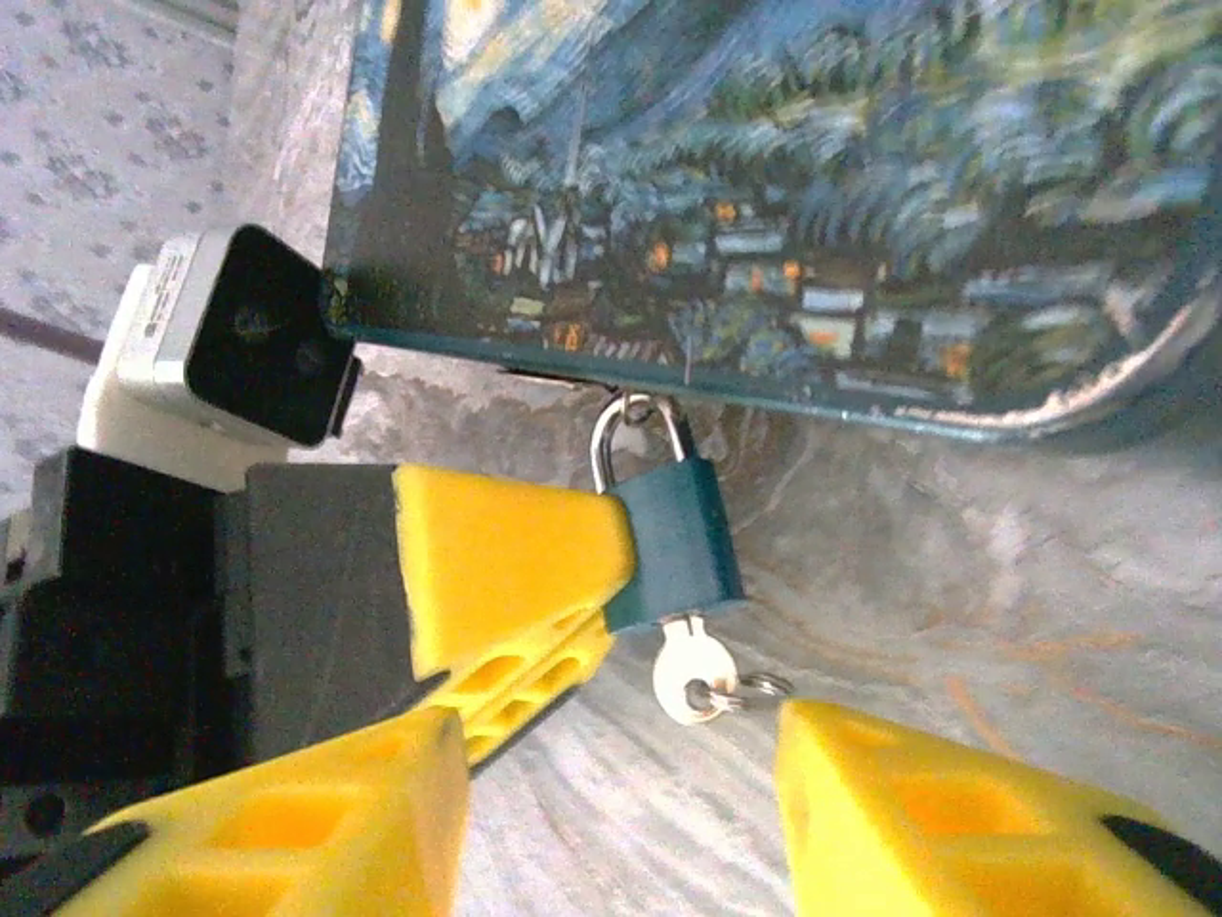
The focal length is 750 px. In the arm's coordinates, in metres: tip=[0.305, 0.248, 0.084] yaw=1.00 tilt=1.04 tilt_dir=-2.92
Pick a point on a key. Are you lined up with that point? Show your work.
Key: pixel (688, 671)
Going straight down, the gripper lands at: (908, 698)
Gap right in the image: about -0.013 m
Gap up in the image: about 0.007 m
Image right, in the arm's axes = (cos(yaw), sin(yaw)) = (cos(1.00), sin(1.00)) = (0.540, 0.841)
Image up, in the arm's axes = (-sin(yaw), cos(yaw)) = (-0.841, 0.540)
Move = gap right * image right + gap up * image up = -0.013 * (0.540, 0.841) + 0.007 * (-0.841, 0.540) = (-0.013, -0.007) m
Goal = tip + move = (0.305, 0.248) + (-0.013, -0.007) = (0.292, 0.241) m
Length of the move = sqrt((-0.013)^2 + (-0.007)^2) = 0.015 m
Lined up (within 0.02 m)? 0.015 < 0.02, so yes
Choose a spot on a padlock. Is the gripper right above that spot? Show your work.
Padlock: pixel (673, 535)
Going straight down, the gripper lands at: (908, 698)
Gap right in the image: about -0.012 m
Gap up in the image: about 0.028 m
Image right, in the arm's axes = (cos(yaw), sin(yaw)) = (cos(1.00), sin(1.00)) = (0.540, 0.841)
Image up, in the arm's axes = (-sin(yaw), cos(yaw)) = (-0.841, 0.540)
Move = gap right * image right + gap up * image up = -0.012 * (0.540, 0.841) + 0.028 * (-0.841, 0.540) = (-0.030, 0.005) m
Goal = tip + move = (0.305, 0.248) + (-0.030, 0.005) = (0.275, 0.253) m
Length of the move = sqrt((-0.030)^2 + 0.005^2) = 0.030 m
Lined up (within 0.02 m)? 0.030 >= 0.02, so no
